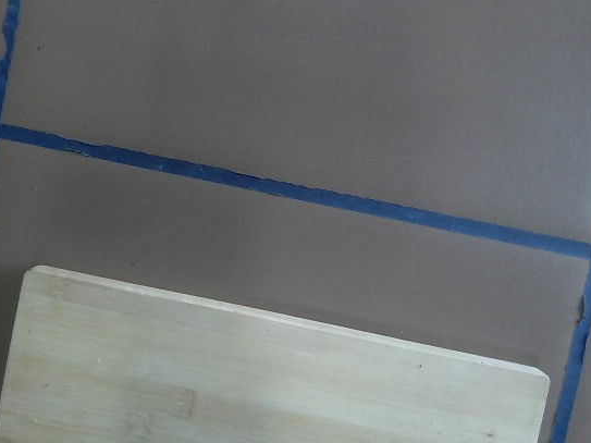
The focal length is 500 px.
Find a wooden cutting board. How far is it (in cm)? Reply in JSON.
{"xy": [115, 361], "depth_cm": 31.4}
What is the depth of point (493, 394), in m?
0.314
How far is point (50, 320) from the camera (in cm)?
31.4
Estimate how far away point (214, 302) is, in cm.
32.3
